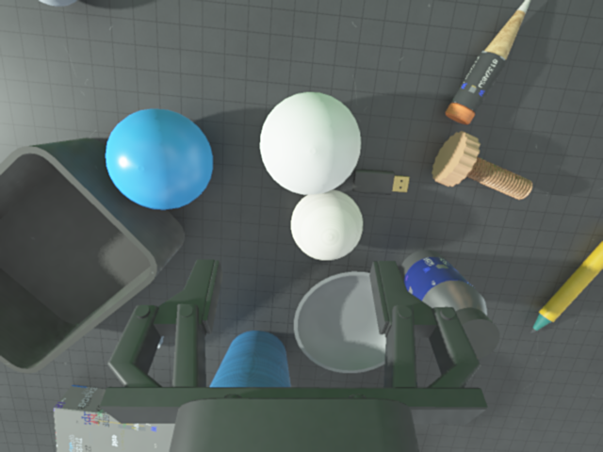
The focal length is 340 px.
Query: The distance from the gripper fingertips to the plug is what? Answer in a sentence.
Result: The Euclidean distance from the gripper fingertips to the plug is 0.149 meters.
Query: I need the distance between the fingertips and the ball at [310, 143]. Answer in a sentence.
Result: The separation between the fingertips and the ball at [310, 143] measures 0.087 meters.
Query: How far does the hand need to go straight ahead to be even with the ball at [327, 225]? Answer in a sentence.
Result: Along the gripper's pointing direction, the ball at [327, 225] lies ahead of the fingertips by 0.074 meters.
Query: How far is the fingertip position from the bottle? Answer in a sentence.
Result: The straight-line distance between the gripper tips and the bottle is 0.139 meters.
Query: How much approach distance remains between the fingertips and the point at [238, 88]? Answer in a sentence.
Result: For the fingertips to be even with the point at [238, 88], the arm must advance 0.160 meters.
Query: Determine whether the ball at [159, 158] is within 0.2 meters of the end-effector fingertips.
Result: Yes.
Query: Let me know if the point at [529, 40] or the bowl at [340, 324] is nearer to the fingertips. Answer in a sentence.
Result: If you compare the point at [529, 40] and the bowl, the one nearest the gripper jaws is the bowl.
